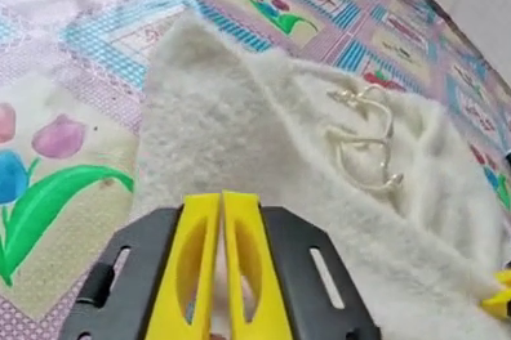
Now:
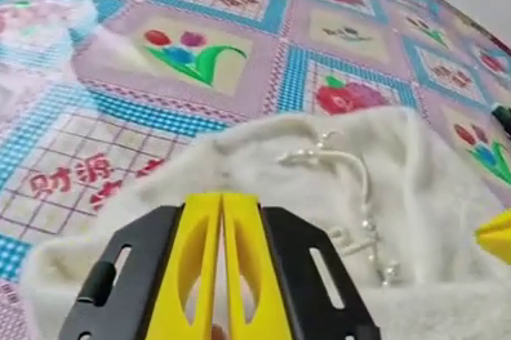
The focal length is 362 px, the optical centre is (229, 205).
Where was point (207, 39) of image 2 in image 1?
[291, 9]
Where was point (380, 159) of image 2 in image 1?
[402, 128]
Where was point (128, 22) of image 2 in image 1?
out of view
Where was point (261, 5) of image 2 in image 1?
[337, 8]
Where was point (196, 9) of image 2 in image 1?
out of view
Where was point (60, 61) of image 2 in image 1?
out of view
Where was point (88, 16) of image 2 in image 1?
out of view
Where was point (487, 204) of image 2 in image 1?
[481, 186]
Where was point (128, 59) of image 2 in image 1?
out of view
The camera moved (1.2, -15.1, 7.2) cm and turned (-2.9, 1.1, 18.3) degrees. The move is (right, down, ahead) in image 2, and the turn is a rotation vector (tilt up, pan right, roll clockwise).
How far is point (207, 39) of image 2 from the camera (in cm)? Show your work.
In image 1: (291, 9)
Lens distortion: too large to triangulate
Estimated depth ≈ 49.9 cm
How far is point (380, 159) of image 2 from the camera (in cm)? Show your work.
In image 1: (402, 128)
Lens distortion: too large to triangulate
Estimated depth ≈ 39.4 cm
